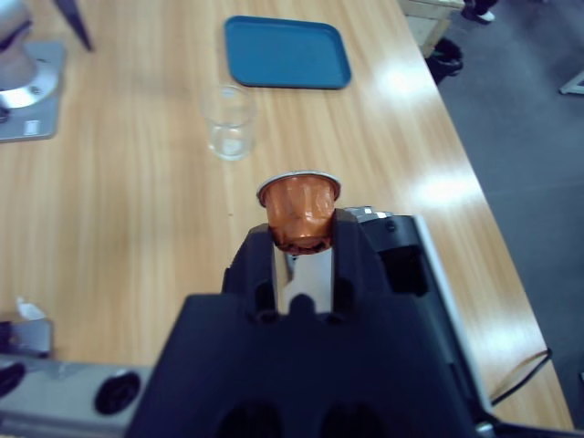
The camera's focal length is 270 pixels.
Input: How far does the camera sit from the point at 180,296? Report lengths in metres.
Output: 0.355 m
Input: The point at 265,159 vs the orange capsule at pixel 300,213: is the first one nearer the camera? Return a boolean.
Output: False
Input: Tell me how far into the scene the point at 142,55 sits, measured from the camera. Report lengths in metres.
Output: 0.466 m
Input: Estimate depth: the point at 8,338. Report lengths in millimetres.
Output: 289 mm
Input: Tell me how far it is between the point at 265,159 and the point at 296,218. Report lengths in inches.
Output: 14.4 in
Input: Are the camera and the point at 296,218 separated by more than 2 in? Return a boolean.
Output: True
